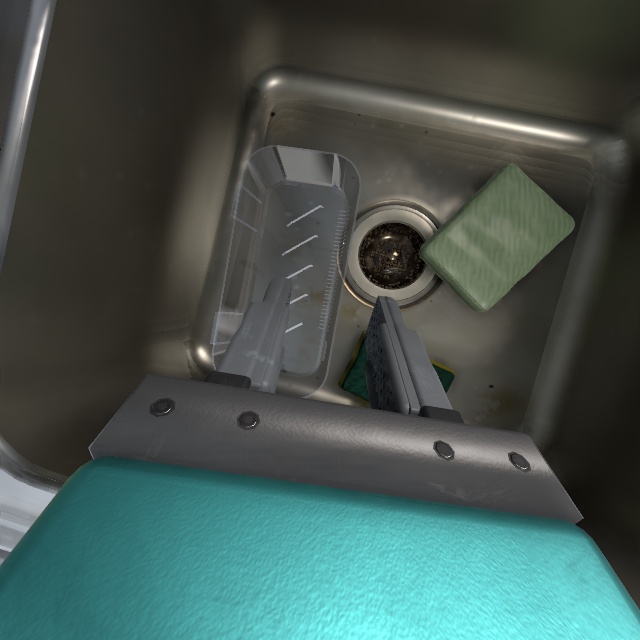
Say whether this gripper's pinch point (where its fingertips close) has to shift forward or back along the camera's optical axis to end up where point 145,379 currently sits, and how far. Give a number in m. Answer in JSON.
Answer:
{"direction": "back", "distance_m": 0.090}

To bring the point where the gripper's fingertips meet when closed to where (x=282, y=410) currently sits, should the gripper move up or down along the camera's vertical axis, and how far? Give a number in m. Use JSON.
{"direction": "down", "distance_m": 0.026}

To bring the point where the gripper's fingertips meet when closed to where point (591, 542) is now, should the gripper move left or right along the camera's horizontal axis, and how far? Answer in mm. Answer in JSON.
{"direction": "right", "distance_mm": 44}

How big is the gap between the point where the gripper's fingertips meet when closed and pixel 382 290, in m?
0.153

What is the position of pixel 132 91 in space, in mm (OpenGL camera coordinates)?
(-112, 136, -168)

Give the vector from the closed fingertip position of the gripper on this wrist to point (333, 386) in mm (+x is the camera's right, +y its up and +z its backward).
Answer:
(9, -77, -147)

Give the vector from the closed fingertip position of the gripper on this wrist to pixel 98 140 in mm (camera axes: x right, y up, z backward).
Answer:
(-128, 93, -2)

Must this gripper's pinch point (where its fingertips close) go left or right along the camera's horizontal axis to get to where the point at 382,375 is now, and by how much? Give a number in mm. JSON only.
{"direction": "right", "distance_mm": 20}

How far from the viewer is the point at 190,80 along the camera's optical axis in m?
0.210

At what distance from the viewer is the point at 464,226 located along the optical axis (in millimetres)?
258

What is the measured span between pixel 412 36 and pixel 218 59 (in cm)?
15.9

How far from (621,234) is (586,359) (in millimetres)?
118

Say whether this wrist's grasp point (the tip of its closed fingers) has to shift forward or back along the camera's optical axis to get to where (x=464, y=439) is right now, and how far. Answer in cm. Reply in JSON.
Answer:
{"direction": "back", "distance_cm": 8.8}

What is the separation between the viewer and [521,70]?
0.231 meters

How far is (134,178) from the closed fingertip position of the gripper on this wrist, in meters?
0.157

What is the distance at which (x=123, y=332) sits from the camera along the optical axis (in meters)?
0.208

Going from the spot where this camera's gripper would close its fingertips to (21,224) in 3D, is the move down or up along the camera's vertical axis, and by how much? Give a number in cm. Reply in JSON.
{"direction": "up", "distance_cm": 3.9}

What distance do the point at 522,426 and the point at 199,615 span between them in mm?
342

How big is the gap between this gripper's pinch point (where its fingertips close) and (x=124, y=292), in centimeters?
15.2

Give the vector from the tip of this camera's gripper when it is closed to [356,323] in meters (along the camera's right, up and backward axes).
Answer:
(0.033, -0.009, -0.144)
